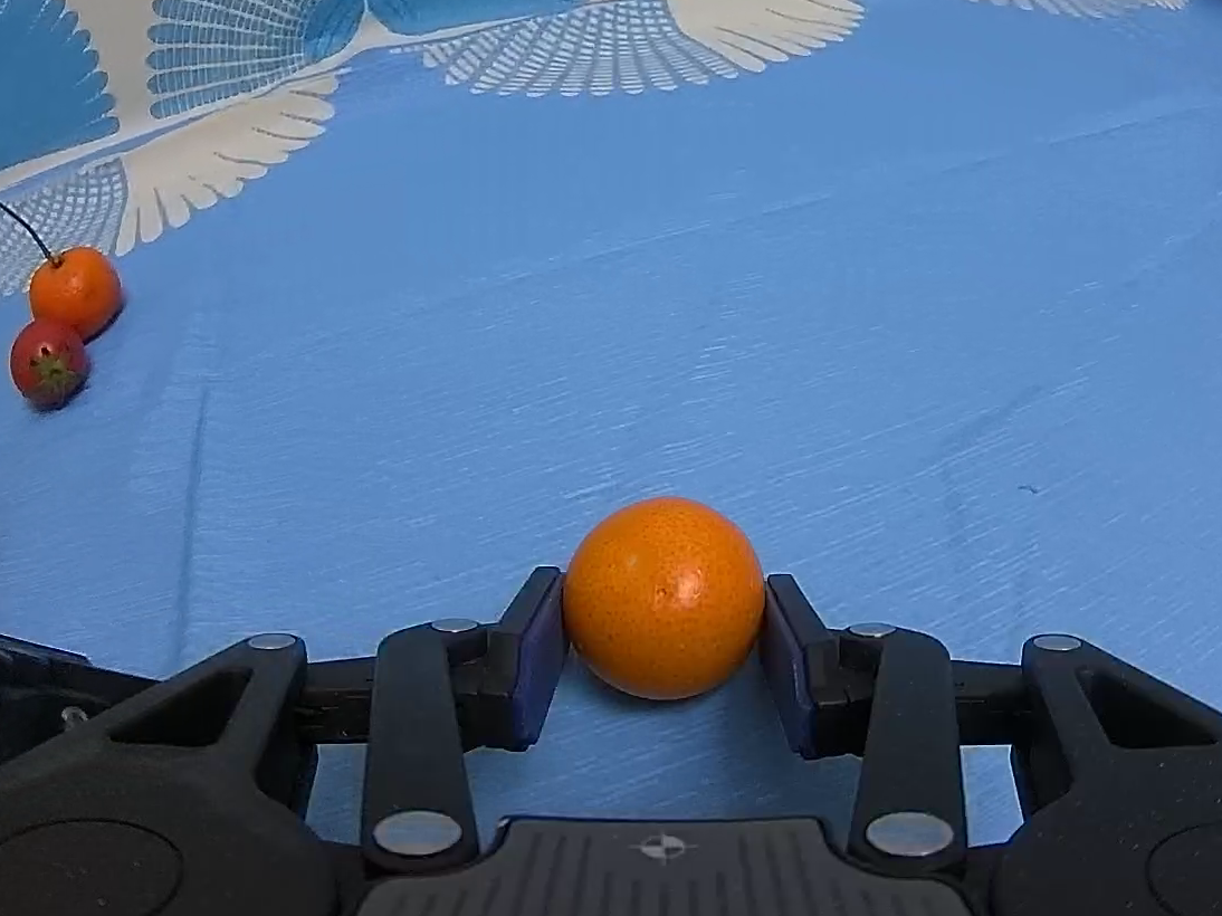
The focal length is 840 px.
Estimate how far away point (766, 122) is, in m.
0.32
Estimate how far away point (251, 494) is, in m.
0.20
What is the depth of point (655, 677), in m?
0.12
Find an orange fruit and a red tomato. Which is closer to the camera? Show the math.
Orange fruit: at (664, 595), depth ~ 12.3 cm
Red tomato: at (49, 364), depth ~ 22.4 cm
Depths: 12.3 < 22.4
Closer to the camera: orange fruit
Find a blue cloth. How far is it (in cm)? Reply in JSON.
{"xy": [1135, 334], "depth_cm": 21.7}
